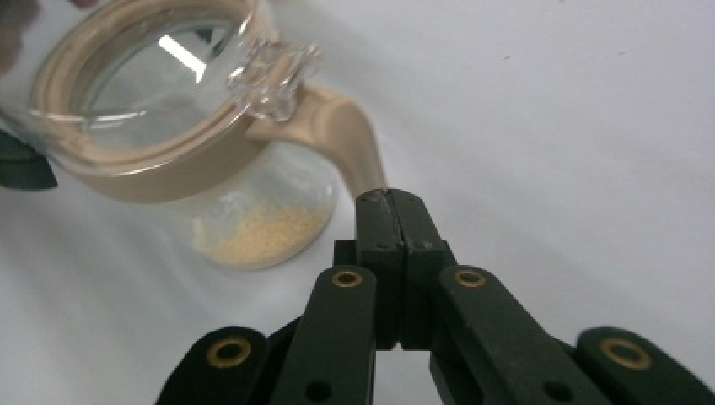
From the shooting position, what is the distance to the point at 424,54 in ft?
0.72

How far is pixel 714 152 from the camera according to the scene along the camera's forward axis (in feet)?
0.54

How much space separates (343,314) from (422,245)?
0.083 ft

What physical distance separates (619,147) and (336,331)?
0.18 metres

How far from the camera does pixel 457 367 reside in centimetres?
6.6

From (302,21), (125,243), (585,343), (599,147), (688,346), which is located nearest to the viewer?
(585,343)

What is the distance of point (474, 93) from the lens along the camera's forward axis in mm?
201

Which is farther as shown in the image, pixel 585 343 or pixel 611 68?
pixel 611 68

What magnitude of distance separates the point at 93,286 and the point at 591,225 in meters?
0.24

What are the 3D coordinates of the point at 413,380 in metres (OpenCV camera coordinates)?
(0.022, 0.070, 0.144)

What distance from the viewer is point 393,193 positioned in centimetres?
10.4

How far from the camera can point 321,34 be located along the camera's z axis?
24.3 cm

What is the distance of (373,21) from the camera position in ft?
0.79

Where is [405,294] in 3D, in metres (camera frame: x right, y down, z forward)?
(0.010, 0.019, 0.077)

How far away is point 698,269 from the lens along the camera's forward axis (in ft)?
0.47

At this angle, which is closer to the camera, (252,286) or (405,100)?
(252,286)

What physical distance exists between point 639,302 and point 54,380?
0.840 ft
